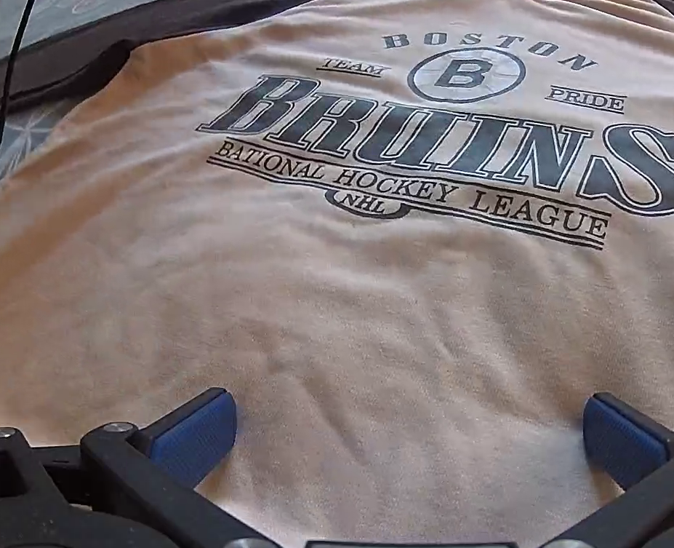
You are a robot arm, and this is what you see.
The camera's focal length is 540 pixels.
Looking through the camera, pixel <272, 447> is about 148 mm away.
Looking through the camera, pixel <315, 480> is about 140 mm away.
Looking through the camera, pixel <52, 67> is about 384 mm away.
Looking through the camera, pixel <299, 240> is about 200 mm away.
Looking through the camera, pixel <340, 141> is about 241 mm away.
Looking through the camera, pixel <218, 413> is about 131 mm away.
